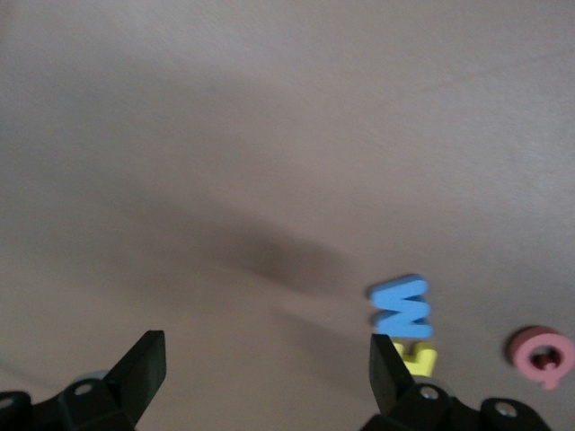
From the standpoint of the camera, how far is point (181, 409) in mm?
259

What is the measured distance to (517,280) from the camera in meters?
0.201

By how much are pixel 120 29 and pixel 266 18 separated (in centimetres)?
8.1

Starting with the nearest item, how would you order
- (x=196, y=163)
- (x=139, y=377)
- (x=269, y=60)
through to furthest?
(x=139, y=377) → (x=269, y=60) → (x=196, y=163)

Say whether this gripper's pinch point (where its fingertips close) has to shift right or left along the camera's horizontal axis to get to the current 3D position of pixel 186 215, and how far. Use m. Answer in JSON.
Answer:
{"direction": "left", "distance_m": 0.054}

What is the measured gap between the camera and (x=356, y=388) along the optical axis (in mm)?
235

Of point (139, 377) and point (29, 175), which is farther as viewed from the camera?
point (29, 175)

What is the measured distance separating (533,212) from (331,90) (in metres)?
0.130

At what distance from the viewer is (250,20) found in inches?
7.11

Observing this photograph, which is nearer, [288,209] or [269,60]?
[269,60]

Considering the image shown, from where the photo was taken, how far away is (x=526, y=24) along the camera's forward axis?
167 mm

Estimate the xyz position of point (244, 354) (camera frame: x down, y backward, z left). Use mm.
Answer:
(93, -239, 31)

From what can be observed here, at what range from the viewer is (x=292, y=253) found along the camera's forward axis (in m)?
0.214

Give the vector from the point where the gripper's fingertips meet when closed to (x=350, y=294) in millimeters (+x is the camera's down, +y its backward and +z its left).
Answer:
(-15, -53, -48)

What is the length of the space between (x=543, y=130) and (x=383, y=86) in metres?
0.085

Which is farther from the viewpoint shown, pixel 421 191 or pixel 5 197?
pixel 5 197

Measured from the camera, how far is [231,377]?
0.245 m

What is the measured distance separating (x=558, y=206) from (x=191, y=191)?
8.14 inches

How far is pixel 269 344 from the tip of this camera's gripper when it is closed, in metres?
0.073

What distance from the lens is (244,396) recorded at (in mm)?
248

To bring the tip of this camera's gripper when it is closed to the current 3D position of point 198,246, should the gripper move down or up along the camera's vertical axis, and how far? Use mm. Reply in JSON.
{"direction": "up", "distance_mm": 45}

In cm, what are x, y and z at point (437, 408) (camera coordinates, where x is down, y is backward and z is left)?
(5.3, -9.8, -4.2)

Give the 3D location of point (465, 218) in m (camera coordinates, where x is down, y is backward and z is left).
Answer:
(0.000, -0.195, -0.099)

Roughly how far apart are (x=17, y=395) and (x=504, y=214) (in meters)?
0.225

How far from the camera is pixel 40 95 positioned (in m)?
0.205

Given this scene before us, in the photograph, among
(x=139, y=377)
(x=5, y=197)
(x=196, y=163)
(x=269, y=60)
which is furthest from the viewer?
(x=5, y=197)

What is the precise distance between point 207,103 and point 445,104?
0.128 meters
